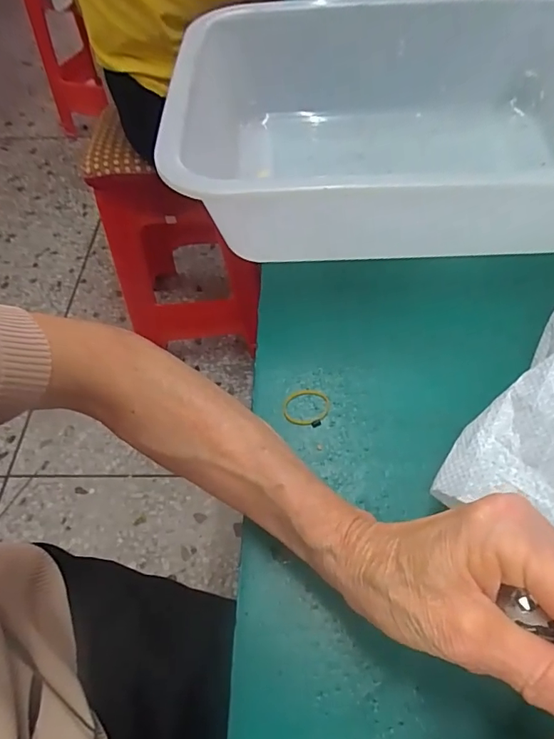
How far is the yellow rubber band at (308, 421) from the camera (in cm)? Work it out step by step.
Opposite edges: (282, 407), (330, 407)
Physical span ≈ 3.2 cm
Apparent span = 330 − 282 = 48 px
Focal length ≈ 480 px
Distance = focal length × physical span ÷ apparent span = 480 × 3.2 ÷ 48 = 32.0 cm
